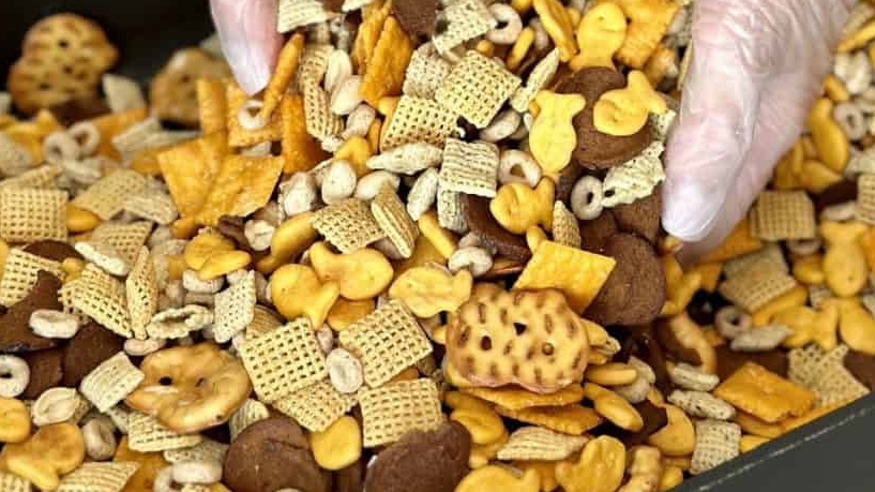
### Would a 1 cm slot accommodate the rice chex piece near column 387, row 342 widthwise? Write 1 for yes and 0 for no.
0

### The mini pretzel near column 517, row 340: how long?
~4.3 cm

### distance the rice chex piece near column 387, row 342 and the brown round cookie near column 272, row 463
~5.0 cm

### How far does the camera sit from the brown round cookie near column 272, row 463?
~62.4 cm

